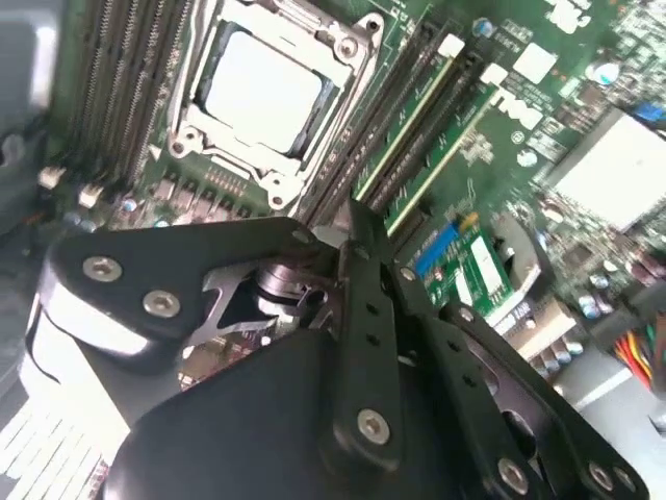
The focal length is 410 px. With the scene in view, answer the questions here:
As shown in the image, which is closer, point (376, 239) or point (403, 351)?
point (403, 351)

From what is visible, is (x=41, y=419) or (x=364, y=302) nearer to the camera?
(x=364, y=302)

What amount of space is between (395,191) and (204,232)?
126mm

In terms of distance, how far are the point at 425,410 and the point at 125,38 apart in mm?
192

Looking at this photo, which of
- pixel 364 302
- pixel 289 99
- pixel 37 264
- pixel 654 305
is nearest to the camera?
pixel 364 302

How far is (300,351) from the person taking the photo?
0.273 ft

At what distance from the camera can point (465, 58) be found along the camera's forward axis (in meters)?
0.17

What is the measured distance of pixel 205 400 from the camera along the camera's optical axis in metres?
0.07

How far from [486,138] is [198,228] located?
0.15 m

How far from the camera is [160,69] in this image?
0.608 feet

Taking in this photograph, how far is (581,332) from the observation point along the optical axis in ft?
0.80

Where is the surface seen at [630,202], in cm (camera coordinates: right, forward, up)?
(14.0, 19.1, 2.1)

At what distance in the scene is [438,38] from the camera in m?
0.17

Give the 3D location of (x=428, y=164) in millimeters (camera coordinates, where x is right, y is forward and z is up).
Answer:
(44, 186, 37)

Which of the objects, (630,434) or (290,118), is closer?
(290,118)

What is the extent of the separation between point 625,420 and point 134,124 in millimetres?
295

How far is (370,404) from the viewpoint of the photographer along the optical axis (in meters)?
0.07

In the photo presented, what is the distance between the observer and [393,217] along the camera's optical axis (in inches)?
7.40

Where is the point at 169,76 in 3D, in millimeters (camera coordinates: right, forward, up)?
(-74, 187, 78)

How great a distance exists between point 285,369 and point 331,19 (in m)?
0.15

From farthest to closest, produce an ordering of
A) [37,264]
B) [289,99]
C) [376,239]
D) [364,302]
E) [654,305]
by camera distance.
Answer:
[37,264] > [654,305] > [289,99] > [376,239] > [364,302]

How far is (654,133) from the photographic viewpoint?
0.18 metres
